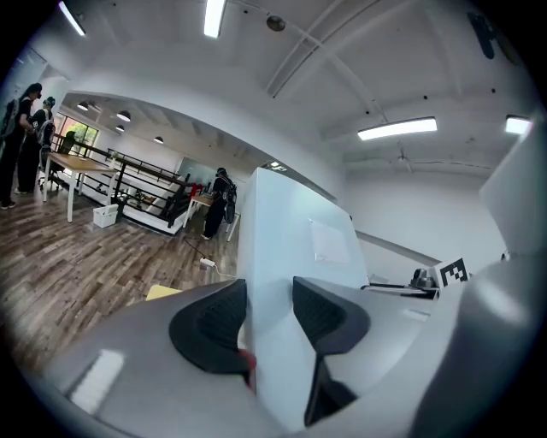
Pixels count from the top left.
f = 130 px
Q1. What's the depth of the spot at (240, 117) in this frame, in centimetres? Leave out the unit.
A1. 212.0

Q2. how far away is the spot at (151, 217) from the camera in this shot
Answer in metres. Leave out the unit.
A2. 2.041

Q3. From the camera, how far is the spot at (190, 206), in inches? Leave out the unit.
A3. 104.0

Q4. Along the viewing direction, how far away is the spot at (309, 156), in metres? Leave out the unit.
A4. 2.863

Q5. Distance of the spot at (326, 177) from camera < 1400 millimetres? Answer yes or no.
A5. no

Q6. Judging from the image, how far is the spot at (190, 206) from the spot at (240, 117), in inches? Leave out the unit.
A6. 85.1

